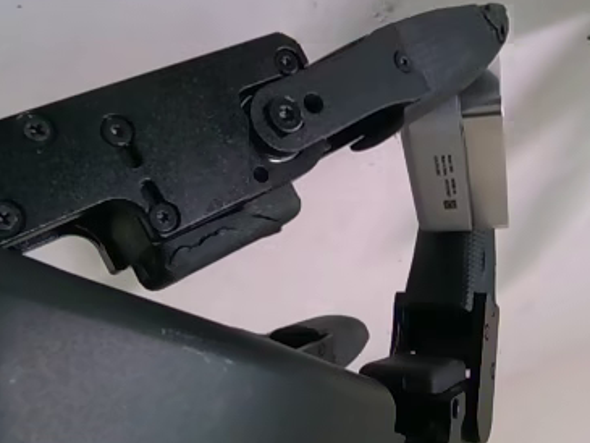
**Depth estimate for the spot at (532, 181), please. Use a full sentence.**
Relative to the camera, the spot at (532, 181) sits at a depth of 13.0 inches.

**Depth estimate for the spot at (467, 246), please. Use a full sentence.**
Relative to the camera, the spot at (467, 246) sits at a depth of 5.6 inches.

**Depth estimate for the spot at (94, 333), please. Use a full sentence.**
Relative to the camera, the spot at (94, 333) sits at a depth of 2.4 inches.

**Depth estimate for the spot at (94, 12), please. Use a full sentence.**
Relative to the camera, the spot at (94, 12) sits at a depth of 7.1 inches.

